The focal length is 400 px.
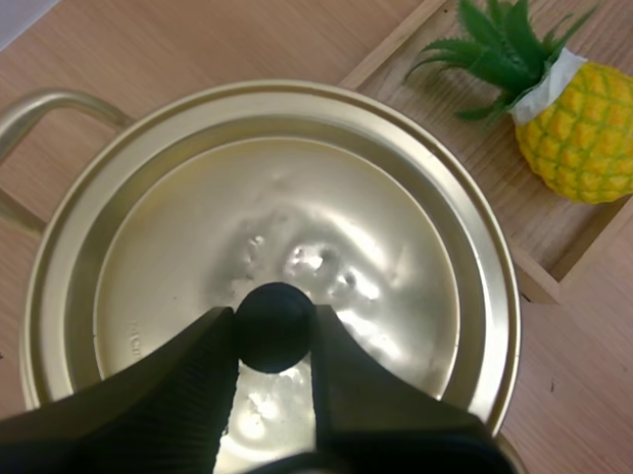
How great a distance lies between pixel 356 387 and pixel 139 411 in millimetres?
36

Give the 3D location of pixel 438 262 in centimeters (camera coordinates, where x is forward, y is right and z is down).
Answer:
(14.6, 4.5, 0.9)

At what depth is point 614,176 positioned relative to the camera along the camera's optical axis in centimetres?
17.3

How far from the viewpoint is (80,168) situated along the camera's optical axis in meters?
0.208

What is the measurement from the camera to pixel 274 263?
0.146m

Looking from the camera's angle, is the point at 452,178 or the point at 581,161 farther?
the point at 581,161

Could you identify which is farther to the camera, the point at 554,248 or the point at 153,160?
the point at 554,248

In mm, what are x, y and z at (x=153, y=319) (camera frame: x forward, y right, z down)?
(141, -58, 29)

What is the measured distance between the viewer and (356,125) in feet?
0.462

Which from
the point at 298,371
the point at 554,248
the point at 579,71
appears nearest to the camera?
the point at 298,371

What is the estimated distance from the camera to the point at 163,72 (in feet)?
0.710

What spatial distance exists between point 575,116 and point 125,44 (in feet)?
0.750

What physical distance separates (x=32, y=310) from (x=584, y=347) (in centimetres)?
26.3

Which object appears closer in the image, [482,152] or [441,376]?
[441,376]

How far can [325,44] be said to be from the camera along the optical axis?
225 millimetres

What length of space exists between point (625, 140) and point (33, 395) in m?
0.243

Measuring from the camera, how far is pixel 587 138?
171 millimetres

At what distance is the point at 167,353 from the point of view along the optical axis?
3.56 inches

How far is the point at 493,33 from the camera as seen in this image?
0.570 ft

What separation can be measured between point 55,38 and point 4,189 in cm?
8.6

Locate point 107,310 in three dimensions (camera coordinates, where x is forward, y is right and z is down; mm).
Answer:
(139, -73, 26)

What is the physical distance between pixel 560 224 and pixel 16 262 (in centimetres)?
28.9

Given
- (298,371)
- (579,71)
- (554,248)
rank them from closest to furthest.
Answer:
(298,371) → (579,71) → (554,248)
